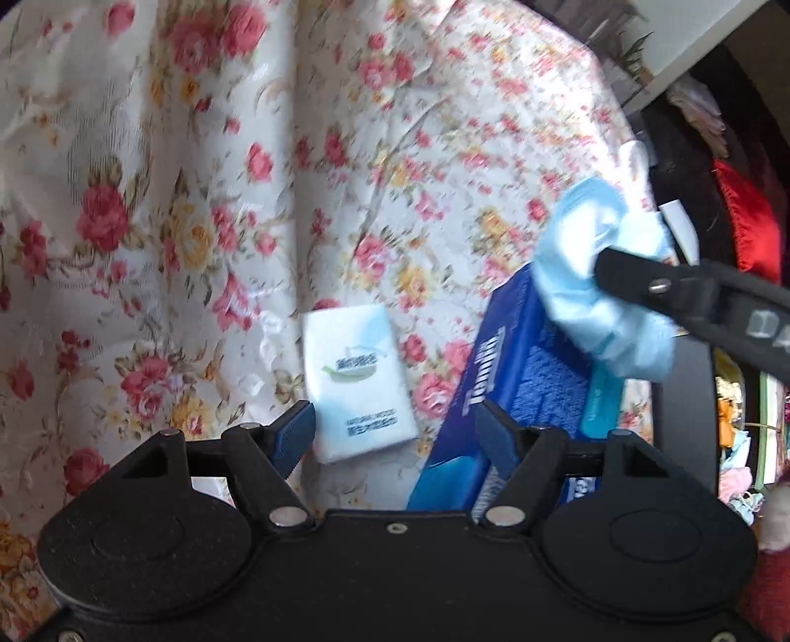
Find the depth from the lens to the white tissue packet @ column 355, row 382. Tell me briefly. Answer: Roughly 0.171 metres.
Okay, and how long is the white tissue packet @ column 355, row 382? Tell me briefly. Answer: I'd say 0.071 metres.
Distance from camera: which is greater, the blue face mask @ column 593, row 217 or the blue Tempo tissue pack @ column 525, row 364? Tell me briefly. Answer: The blue Tempo tissue pack is more distant.
